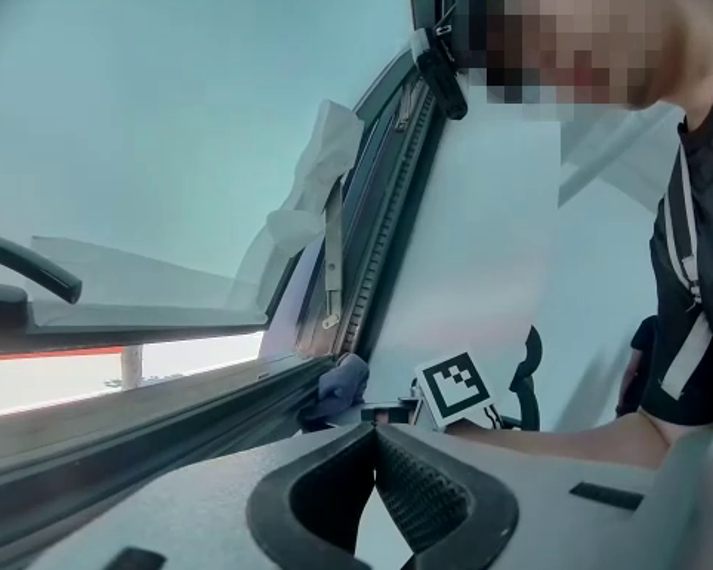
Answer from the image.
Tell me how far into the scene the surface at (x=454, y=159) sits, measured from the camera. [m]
0.40
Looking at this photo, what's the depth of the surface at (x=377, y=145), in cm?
42
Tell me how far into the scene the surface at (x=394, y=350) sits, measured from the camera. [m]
0.38
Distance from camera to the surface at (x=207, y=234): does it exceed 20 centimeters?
Yes.
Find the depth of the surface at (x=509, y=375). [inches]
12
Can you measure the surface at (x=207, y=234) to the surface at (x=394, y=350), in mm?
342
